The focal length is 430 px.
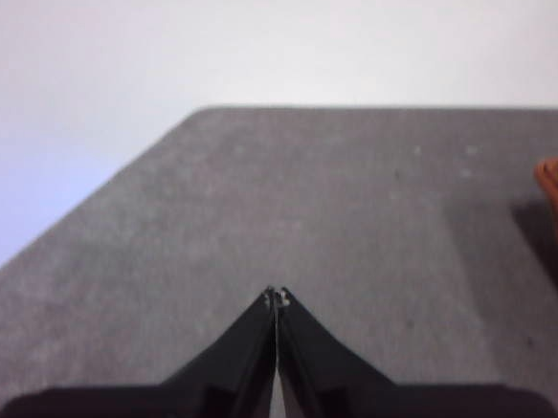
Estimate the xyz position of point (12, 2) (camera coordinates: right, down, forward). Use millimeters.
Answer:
(-454, -353, 743)

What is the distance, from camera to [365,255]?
37.4 centimetres

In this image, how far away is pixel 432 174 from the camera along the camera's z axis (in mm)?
510

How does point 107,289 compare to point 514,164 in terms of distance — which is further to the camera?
point 514,164

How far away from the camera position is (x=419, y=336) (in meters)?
0.291

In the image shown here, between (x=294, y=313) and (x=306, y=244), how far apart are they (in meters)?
0.282

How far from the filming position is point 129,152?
2.725ft

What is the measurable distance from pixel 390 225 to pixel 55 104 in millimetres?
685

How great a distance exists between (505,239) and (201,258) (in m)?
0.268

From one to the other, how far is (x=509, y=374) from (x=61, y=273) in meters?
0.343

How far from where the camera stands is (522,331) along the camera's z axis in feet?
0.954

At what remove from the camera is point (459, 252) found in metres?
0.373

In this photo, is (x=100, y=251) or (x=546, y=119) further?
(x=546, y=119)

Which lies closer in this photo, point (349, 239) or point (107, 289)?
point (107, 289)

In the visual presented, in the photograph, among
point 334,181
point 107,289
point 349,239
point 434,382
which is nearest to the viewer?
point 434,382

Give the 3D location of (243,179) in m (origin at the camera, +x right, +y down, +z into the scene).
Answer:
(-0.042, -0.035, 0.516)

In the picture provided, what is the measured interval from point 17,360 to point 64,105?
0.636 metres

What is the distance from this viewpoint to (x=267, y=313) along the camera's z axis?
0.111 metres

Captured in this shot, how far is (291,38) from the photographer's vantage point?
2.336 feet

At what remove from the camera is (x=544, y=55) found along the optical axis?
26.32 inches

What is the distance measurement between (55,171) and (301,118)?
503 millimetres

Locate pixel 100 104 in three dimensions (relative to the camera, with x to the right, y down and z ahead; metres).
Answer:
(-0.327, -0.191, 0.799)

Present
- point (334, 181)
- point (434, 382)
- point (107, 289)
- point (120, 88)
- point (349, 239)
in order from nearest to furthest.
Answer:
point (434, 382), point (107, 289), point (349, 239), point (334, 181), point (120, 88)
